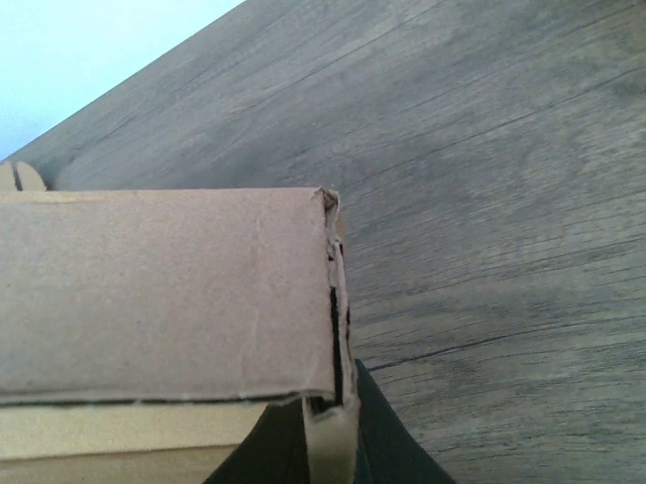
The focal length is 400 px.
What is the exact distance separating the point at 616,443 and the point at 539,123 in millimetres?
149

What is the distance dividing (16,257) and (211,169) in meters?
0.26

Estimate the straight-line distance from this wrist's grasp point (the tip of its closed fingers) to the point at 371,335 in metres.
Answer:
0.11

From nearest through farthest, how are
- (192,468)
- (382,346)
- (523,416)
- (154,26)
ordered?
1. (192,468)
2. (523,416)
3. (382,346)
4. (154,26)

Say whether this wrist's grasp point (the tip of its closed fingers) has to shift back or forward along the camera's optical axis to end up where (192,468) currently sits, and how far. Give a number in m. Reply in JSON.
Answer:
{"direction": "forward", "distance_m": 0.028}

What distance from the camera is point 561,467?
145mm

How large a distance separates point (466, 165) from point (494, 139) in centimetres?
2.0

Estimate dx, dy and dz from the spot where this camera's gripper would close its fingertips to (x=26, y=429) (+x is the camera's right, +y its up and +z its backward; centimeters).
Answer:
(-9.7, -2.6, -3.1)

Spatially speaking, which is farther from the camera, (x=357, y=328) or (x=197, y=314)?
(x=357, y=328)

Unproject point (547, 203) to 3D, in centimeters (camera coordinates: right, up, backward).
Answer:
(10.8, 1.8, -18.6)

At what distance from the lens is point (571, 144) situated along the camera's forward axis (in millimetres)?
192

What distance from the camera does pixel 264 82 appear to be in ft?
1.11

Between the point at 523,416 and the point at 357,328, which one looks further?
the point at 357,328

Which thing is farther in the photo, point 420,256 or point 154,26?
point 154,26

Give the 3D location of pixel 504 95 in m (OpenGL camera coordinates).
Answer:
(0.104, 0.083, -0.221)

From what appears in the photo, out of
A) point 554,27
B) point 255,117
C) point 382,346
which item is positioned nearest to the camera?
point 382,346

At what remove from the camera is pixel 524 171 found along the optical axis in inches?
7.79

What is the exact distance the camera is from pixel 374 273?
0.21m

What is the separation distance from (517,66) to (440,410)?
19.3 centimetres

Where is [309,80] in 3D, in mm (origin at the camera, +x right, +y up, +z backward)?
(-9, 128, -310)

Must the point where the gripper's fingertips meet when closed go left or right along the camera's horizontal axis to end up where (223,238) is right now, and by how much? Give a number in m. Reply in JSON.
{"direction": "left", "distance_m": 0.019}

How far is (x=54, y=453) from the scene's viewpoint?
0.13 metres

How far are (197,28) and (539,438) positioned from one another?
519mm

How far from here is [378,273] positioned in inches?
8.38

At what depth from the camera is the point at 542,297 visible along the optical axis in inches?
6.72

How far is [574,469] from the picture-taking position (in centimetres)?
14.3

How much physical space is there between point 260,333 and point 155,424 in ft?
0.26
